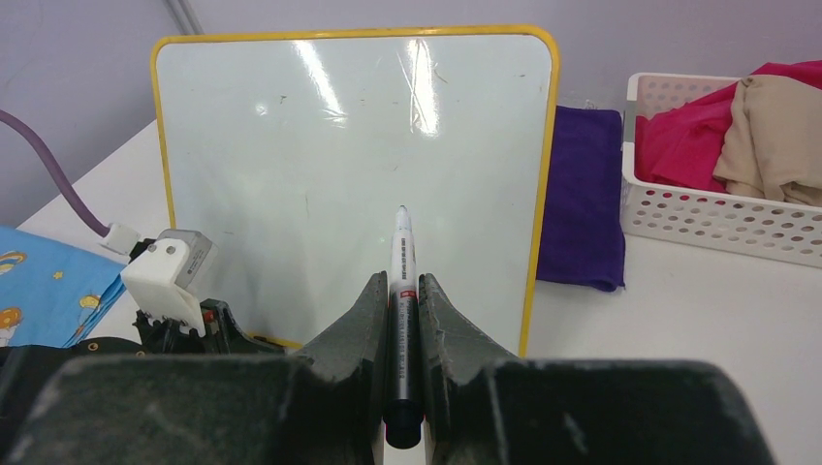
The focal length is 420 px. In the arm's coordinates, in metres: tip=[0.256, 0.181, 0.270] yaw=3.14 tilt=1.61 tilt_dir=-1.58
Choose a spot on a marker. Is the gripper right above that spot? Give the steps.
Marker: at (403, 392)
Where the gripper would land: (404, 280)
Error right in the picture ≈ 0.004 m
Error up in the picture ≈ -0.049 m
Picture right, in the arm's axes = (cos(yaw), sin(yaw)) = (cos(3.14), sin(3.14)) = (-1.000, 0.002)
Picture up, in the arm's axes = (-sin(yaw), cos(yaw)) = (-0.002, -1.000)
Move = error right · picture right + error up · picture up = 0.004 · (-1.000, 0.002) + (-0.049) · (-0.002, -1.000) = (-0.004, 0.049) m
New position = tip + move = (0.256, 0.181) + (-0.004, 0.049) = (0.252, 0.230) m
Length of the move = √((-0.004)² + 0.049²) = 0.049 m
Lined up (within 0.02 m)? 0.049 ≥ 0.02, so no
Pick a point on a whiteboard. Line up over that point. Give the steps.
Whiteboard: at (330, 126)
Where the gripper would land: (404, 280)
Error right in the picture ≈ -0.069 m
Error up in the picture ≈ 0.198 m
Picture right, in the arm's axes = (cos(yaw), sin(yaw)) = (cos(3.14), sin(3.14)) = (-1.000, 0.002)
Picture up, in the arm's axes = (-sin(yaw), cos(yaw)) = (-0.002, -1.000)
Move = error right · picture right + error up · picture up = -0.069 · (-1.000, 0.002) + 0.198 · (-0.002, -1.000) = (0.069, -0.198) m
New position = tip + move = (0.256, 0.181) + (0.069, -0.198) = (0.325, -0.017) m
Length of the move = √(0.069² + (-0.198)²) = 0.210 m
Lined up already (within 0.02 m)? 0.210 ≥ 0.02, so no
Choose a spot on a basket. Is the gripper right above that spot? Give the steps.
Basket: at (723, 222)
Where the gripper would land: (404, 280)
Error right in the picture ≈ 0.282 m
Error up in the picture ≈ 0.190 m
Picture right, in the arm's axes = (cos(yaw), sin(yaw)) = (cos(3.14), sin(3.14)) = (-1.000, 0.002)
Picture up, in the arm's axes = (-sin(yaw), cos(yaw)) = (-0.002, -1.000)
Move = error right · picture right + error up · picture up = 0.282 · (-1.000, 0.002) + 0.190 · (-0.002, -1.000) = (-0.282, -0.189) m
New position = tip + move = (0.256, 0.181) + (-0.282, -0.189) = (-0.026, -0.008) m
Length of the move = √((-0.282)² + (-0.189)²) = 0.339 m
Lined up (within 0.02 m)? 0.339 ≥ 0.02, so no
